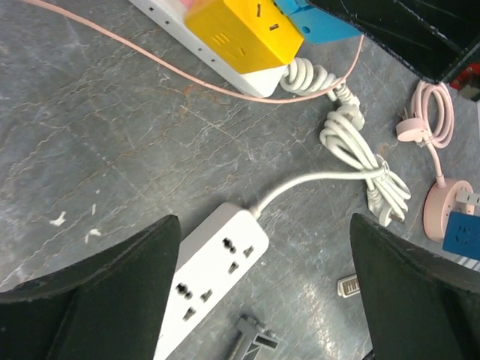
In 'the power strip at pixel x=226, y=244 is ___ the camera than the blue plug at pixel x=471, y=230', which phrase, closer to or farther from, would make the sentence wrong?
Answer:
farther from
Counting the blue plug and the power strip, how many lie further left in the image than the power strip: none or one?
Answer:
none
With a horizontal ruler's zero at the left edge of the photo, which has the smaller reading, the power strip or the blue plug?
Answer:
the power strip
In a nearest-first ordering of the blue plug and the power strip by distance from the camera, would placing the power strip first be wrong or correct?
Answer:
correct
